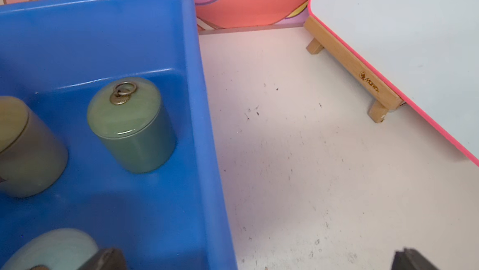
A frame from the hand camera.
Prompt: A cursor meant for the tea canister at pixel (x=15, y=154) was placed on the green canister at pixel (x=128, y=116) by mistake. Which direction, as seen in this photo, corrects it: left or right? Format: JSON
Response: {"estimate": "left"}

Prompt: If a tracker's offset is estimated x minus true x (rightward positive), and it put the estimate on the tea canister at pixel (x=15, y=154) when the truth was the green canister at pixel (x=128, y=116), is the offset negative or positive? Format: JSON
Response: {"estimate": "negative"}

